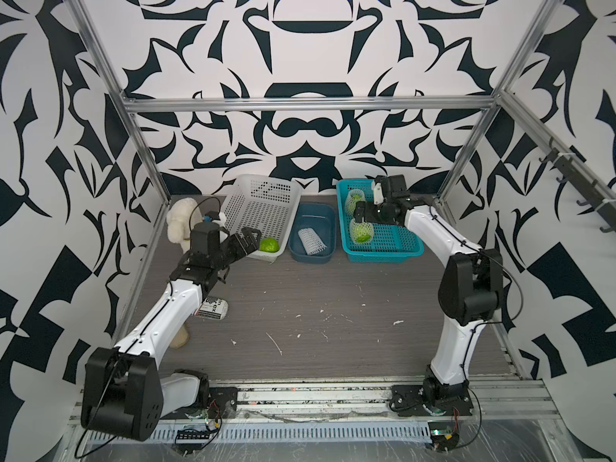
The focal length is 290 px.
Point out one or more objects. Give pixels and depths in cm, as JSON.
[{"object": "right green circuit board", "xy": [443, 436], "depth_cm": 71.5}]
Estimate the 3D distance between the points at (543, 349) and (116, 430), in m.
1.00
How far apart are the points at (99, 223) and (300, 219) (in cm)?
66.5
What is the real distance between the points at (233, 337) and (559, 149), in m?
0.98
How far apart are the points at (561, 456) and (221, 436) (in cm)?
81.0
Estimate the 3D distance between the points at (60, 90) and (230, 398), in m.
0.88
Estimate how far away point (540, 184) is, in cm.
80.5
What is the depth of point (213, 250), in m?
0.66
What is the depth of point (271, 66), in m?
0.87
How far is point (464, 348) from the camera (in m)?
0.59
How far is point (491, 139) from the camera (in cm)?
100.9
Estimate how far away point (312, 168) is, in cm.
116.8
